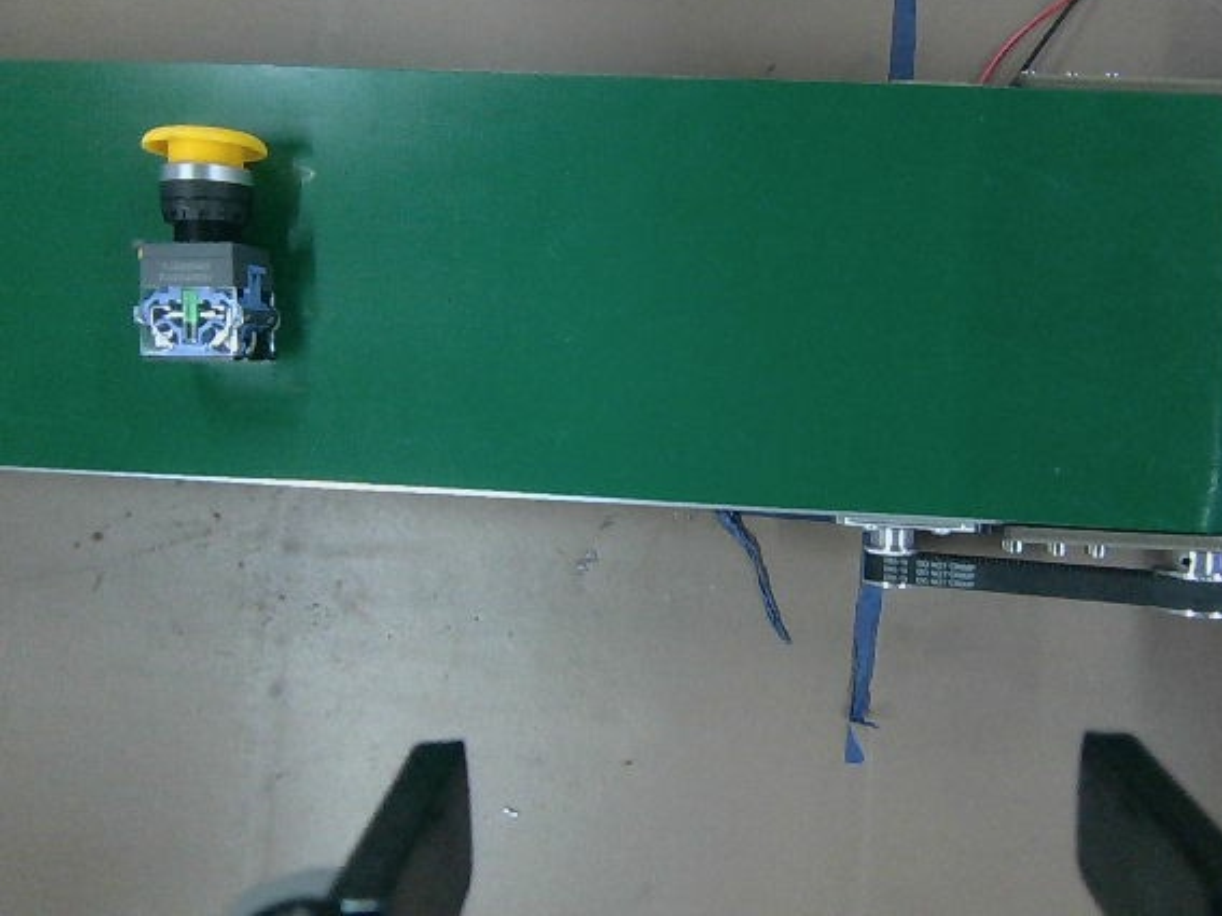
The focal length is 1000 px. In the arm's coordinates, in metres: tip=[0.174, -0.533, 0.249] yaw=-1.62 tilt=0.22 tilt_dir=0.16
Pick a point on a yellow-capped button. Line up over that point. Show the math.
Yellow-capped button: at (212, 145)
Where the gripper would land: (756, 602)
Error right in the picture ~ -0.183 m
Error up in the picture ~ 0.166 m
Picture right, in the arm's axes = (cos(yaw), sin(yaw)) = (cos(-1.62), sin(-1.62)) = (-0.049, -0.999)
Picture up, in the arm's axes = (-sin(yaw), cos(yaw)) = (0.999, -0.049)
Move = error right * picture right + error up * picture up = -0.183 * (-0.049, -0.999) + 0.166 * (0.999, -0.049) = (0.175, 0.175) m
Target = tip + move = (0.174, -0.533) + (0.175, 0.175) = (0.349, -0.358) m
Length of the move = sqrt(0.175**2 + 0.175**2) = 0.247 m
Lined up before the move (within 0.02 m)? 0.247 >= 0.02, so no
